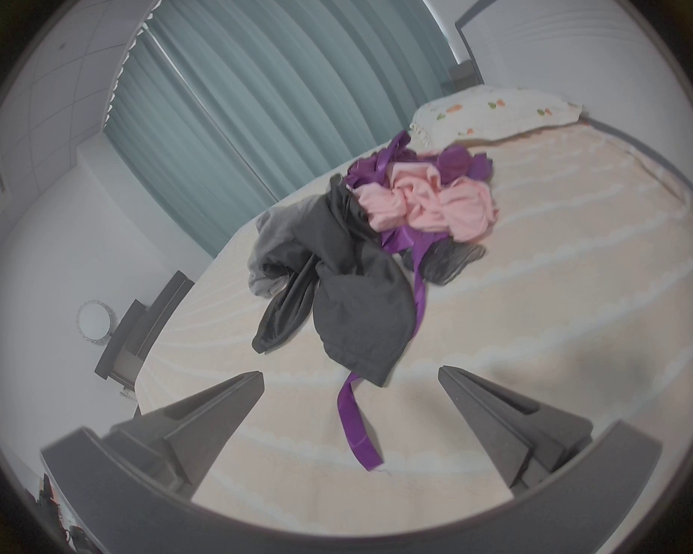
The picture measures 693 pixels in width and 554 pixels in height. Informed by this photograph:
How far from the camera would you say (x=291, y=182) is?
151.0 centimetres

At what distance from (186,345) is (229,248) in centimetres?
79.1

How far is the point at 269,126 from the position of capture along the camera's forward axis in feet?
3.814

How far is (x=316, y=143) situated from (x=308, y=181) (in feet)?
1.080

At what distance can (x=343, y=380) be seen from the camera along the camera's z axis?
0.603ft

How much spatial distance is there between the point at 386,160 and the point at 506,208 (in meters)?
0.180

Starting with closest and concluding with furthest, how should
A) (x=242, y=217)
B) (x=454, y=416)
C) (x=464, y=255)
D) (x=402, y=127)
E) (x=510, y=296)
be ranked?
(x=454, y=416) → (x=510, y=296) → (x=464, y=255) → (x=402, y=127) → (x=242, y=217)

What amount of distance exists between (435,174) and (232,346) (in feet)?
1.492

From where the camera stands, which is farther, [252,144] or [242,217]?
[242,217]

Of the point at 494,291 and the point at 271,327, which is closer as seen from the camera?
the point at 494,291

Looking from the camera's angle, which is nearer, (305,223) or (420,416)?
(420,416)

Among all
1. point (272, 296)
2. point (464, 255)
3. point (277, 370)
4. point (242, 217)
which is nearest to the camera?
point (464, 255)

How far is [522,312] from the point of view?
0.130 meters

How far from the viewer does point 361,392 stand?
0.544 feet

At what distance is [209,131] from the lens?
46.77 inches

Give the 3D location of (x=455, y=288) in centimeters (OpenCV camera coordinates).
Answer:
(11.3, 1.2, 18.4)

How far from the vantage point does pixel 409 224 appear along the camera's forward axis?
0.871 feet

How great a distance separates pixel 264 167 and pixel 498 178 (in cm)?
169.0

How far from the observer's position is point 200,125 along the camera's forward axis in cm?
114.0

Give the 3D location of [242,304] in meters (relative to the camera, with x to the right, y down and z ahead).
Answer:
(-0.255, 0.068, 0.436)

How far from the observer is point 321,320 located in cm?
23.7

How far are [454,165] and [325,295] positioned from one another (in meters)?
0.250

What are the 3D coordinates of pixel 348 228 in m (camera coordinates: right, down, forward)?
(0.003, -0.071, 0.279)
